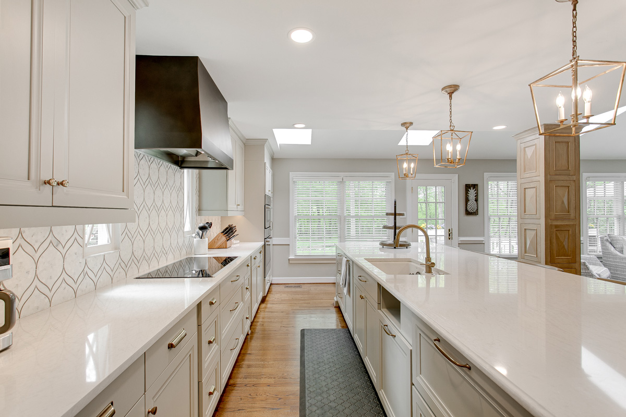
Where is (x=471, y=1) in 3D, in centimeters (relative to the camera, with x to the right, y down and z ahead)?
(77, -101, 149)

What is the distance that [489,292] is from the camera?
148 centimetres

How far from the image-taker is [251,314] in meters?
3.37

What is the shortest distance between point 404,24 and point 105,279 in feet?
7.20

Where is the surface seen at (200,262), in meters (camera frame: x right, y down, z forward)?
(-0.93, 0.45, 2.53)

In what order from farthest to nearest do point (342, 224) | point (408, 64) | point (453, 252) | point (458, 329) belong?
1. point (342, 224)
2. point (453, 252)
3. point (408, 64)
4. point (458, 329)

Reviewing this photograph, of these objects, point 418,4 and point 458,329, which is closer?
point 458,329

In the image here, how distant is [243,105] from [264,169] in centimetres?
166

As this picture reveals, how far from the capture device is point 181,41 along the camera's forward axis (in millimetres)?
1831

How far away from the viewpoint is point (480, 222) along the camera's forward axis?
5.97m

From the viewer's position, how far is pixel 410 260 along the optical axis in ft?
8.64

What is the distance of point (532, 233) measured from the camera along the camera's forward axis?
153 inches

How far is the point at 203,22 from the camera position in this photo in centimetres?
165

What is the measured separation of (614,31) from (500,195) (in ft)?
15.6

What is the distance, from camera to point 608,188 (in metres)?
6.02

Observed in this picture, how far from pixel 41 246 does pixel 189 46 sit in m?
1.35

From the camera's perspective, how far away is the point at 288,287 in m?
5.31

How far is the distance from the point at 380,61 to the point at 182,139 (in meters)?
1.41

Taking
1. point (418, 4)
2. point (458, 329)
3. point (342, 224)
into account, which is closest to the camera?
point (458, 329)

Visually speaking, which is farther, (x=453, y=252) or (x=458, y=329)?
(x=453, y=252)

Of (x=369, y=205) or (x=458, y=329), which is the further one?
(x=369, y=205)

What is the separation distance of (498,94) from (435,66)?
96cm

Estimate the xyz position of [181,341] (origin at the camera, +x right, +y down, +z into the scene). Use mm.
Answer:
(-573, 580, 1334)
